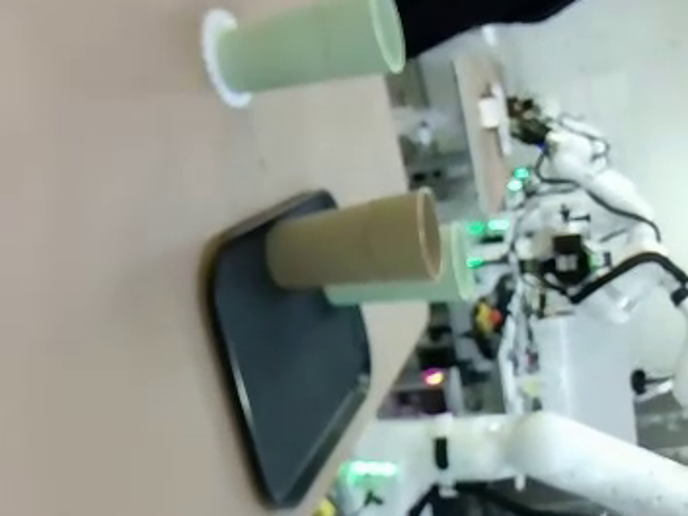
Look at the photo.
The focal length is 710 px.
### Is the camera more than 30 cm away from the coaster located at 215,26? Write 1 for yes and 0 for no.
1

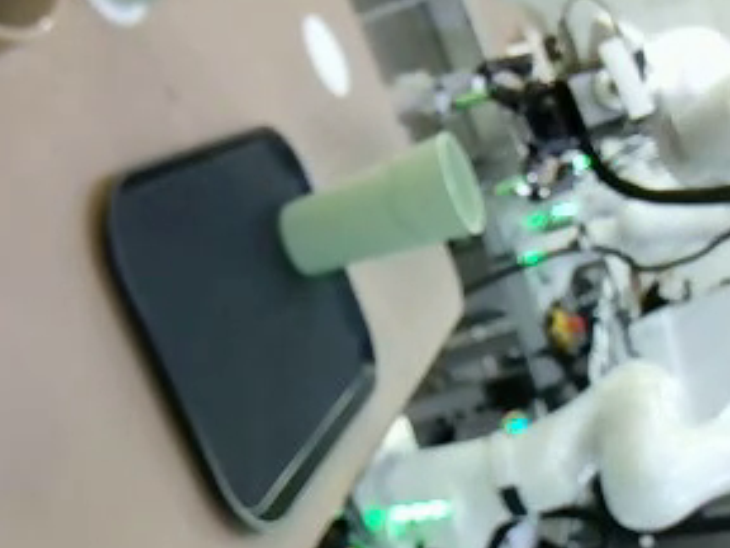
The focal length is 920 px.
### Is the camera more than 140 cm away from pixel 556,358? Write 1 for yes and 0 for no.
1

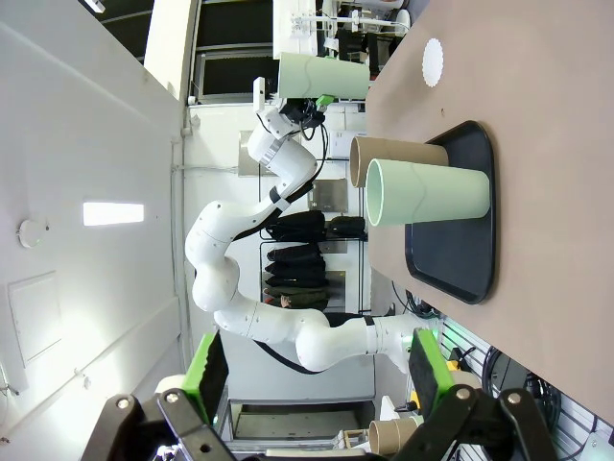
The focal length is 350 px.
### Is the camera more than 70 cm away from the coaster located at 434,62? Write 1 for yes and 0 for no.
0

